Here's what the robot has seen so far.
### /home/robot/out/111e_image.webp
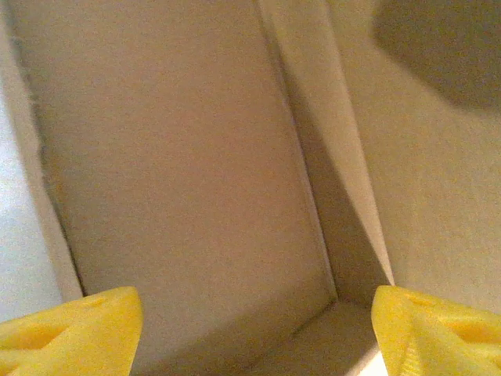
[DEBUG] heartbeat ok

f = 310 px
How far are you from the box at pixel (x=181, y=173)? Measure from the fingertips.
roughly 89 millimeters

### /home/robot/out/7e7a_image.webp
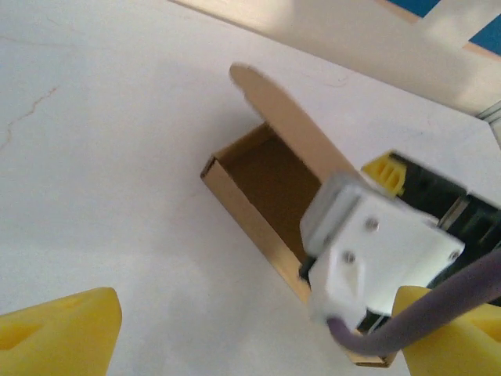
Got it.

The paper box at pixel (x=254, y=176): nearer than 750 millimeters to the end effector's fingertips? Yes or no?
yes

